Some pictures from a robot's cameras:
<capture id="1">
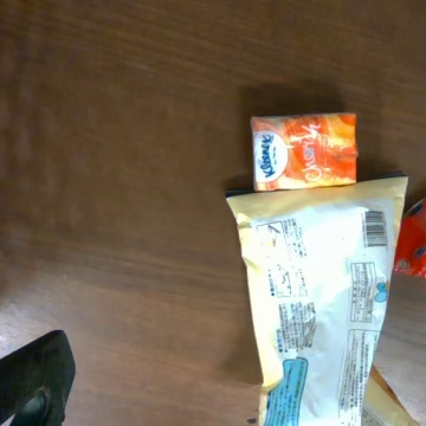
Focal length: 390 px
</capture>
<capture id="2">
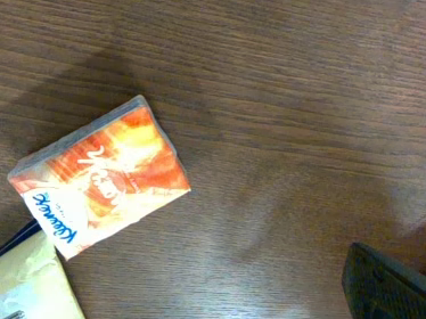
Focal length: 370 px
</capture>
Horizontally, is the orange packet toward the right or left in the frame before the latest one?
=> Right
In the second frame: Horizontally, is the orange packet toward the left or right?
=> Left
